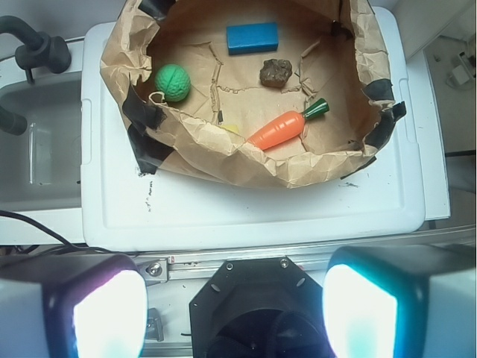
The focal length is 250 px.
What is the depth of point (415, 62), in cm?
30.4
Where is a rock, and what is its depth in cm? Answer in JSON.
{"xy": [276, 72], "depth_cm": 28.7}
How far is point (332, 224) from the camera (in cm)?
29.1
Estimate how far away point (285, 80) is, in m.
0.29
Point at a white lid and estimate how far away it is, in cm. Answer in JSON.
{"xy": [247, 209], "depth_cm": 29.6}
